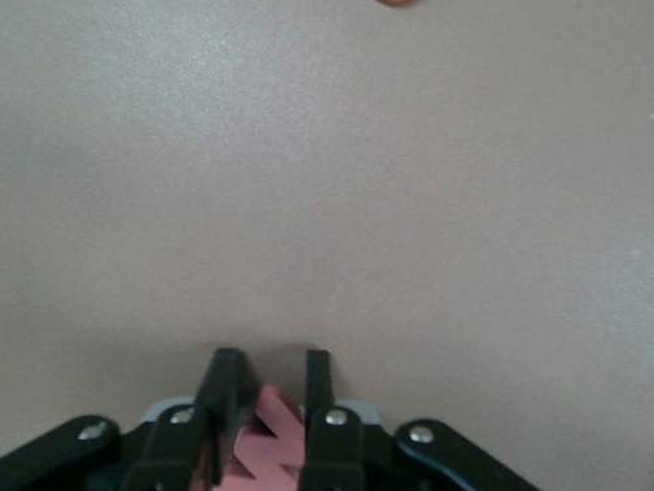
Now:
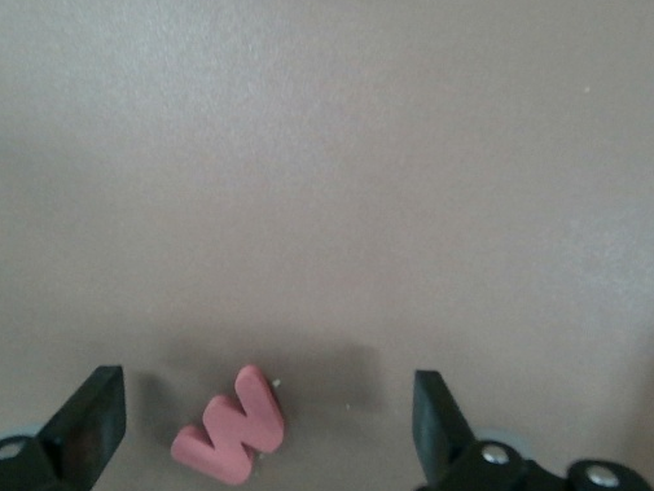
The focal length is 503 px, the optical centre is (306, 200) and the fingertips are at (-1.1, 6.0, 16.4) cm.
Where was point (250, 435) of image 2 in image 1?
[286, 456]
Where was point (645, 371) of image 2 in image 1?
out of view
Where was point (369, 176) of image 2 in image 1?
[426, 198]
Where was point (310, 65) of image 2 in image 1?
[368, 83]
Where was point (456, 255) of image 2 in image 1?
[511, 282]
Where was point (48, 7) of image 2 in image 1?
[107, 18]
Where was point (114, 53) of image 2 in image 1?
[171, 66]
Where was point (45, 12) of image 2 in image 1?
[105, 23]
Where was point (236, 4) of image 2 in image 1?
[296, 20]
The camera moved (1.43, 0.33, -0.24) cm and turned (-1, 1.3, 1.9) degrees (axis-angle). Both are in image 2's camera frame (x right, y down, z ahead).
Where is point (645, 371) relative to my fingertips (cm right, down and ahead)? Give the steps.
Match in image 1: out of view, so can't triangulate
Depth by eye ≈ 16.4 cm
Right of the camera ≈ 11.2 cm
Down from the camera ≈ 5.7 cm
From the fingertips = (right, down, depth) − fingertips = (11.2, 5.7, 16.4) − (-1.1, 6.0, 16.4) = (12.3, -0.3, 0.0) cm
Between the fingers? no
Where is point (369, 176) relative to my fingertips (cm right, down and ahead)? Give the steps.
Match in image 1: (426, 198)
Lens distortion: small
Corrected for the turn = (426, 198) rotated by (1, -1.3, -1.9) degrees = (414, 185)
Disparity in x = 414 − 369 = 45 px
Pixels from centre = 414 − 306 = 108 px
Depth = (focal length × move right − pixels from centre × move ahead) ÷ disparity = (503 × 1.43 − 108 × (-0.24)) ÷ 45 = (719.29 − (-25.92)) ÷ 45 = 745.21 ÷ 45 = 16.6 cm
Right of the camera = (x − centre x) × depth ÷ focal length = (369 − 306) × 16.6 ÷ 503 = 2.1 cm
Down from the camera = (y − centre y) × depth ÷ focal length = (176 − 200) × 16.6 ÷ 503 = -0.8 cm
From the fingertips = (right, down, depth) − fingertips = (2.1, -0.8, 16.6) − (-1.1, 6.0, 16.4) = (3.2, -6.8, 0.2) cm
Between the fingers? no
